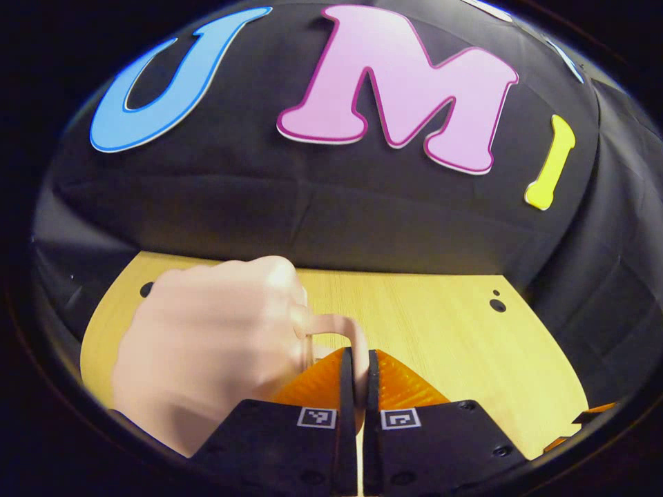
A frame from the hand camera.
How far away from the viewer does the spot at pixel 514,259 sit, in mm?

527

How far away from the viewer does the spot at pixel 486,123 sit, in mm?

246

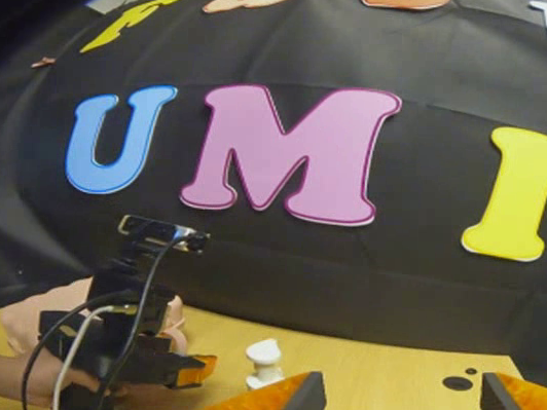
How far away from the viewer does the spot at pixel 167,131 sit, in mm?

625

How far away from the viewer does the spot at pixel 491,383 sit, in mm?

84

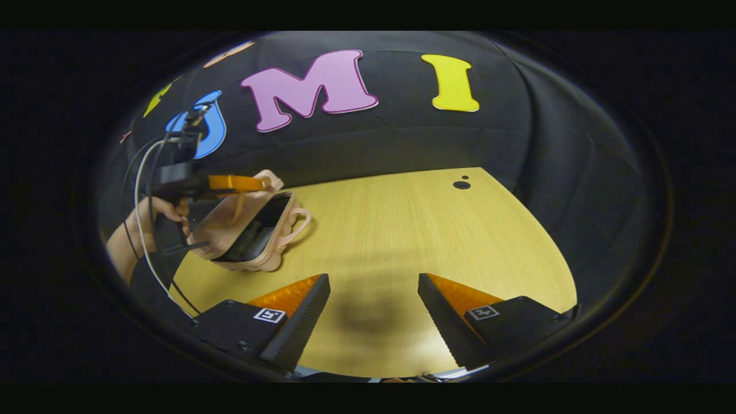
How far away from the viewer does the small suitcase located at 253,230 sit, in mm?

440

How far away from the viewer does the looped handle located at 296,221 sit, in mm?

475

